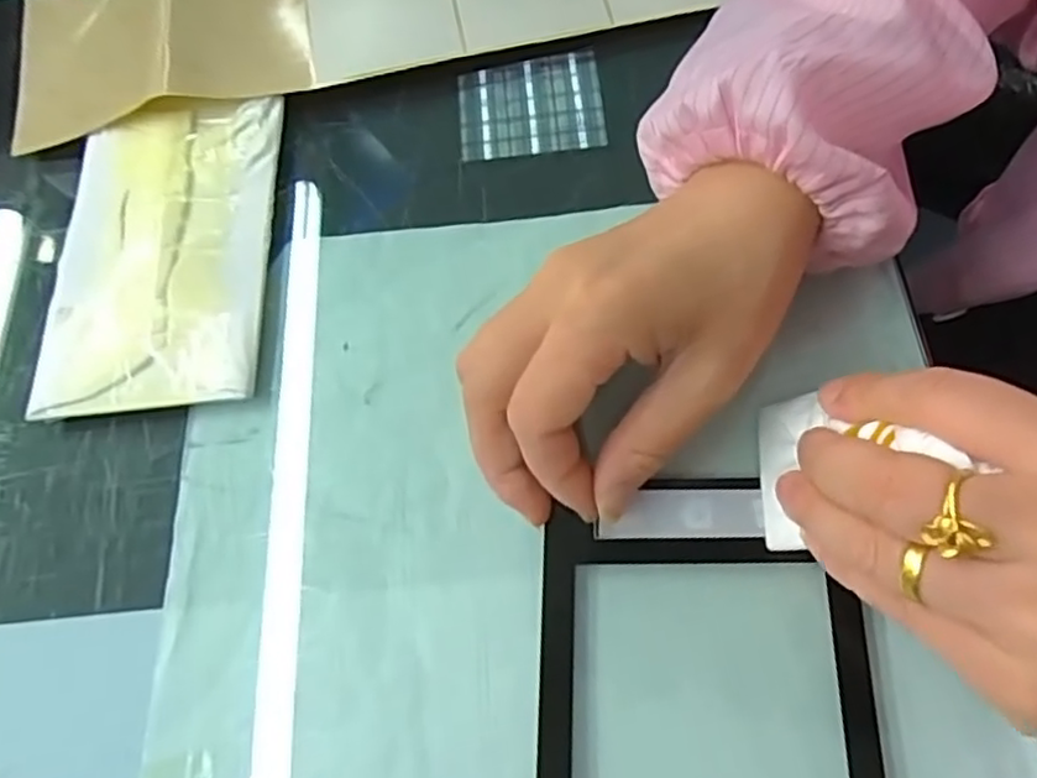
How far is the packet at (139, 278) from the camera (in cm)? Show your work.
Edge pixels: (171, 104), (139, 412)
Actual size ~ 12.4 cm
Apparent size = sqrt((171 - 139)**2 + (412 - 104)**2) = 310 px
Focal length ~ 760 px
Depth = focal length * actual size / apparent size = 760 * 12.4 / 310 = 30.4 cm
